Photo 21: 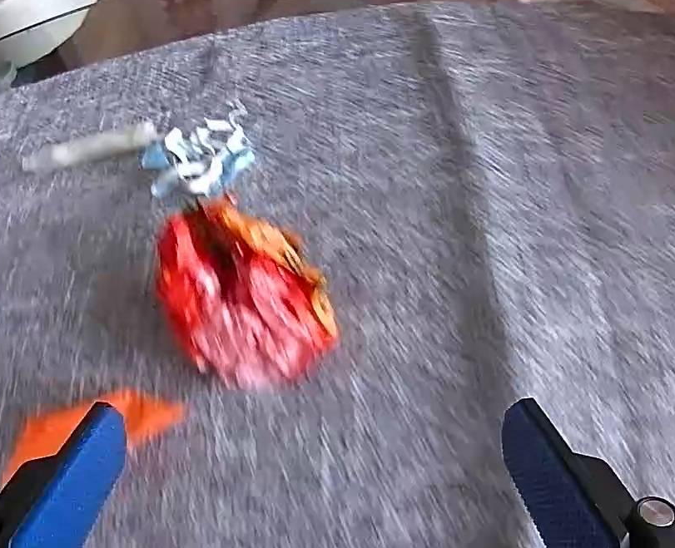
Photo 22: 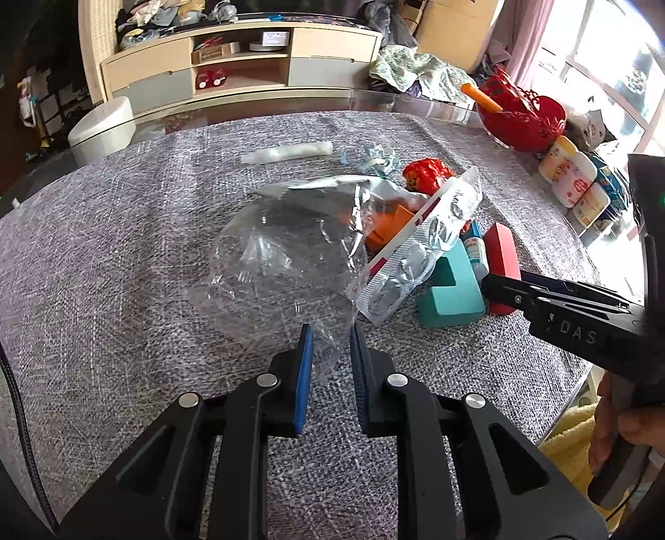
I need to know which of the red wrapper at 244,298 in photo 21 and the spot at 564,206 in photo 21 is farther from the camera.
The spot at 564,206 in photo 21 is the farther one.
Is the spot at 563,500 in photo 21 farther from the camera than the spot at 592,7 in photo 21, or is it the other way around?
The spot at 592,7 in photo 21 is farther.
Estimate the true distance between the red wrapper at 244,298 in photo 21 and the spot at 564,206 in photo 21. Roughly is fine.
Roughly 5 inches in a straight line.
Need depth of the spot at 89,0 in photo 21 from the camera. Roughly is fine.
Roughly 43 inches.
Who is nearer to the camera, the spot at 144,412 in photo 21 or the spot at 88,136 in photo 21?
The spot at 144,412 in photo 21 is closer to the camera.
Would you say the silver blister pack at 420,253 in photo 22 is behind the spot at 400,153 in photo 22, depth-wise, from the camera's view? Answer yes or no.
No.
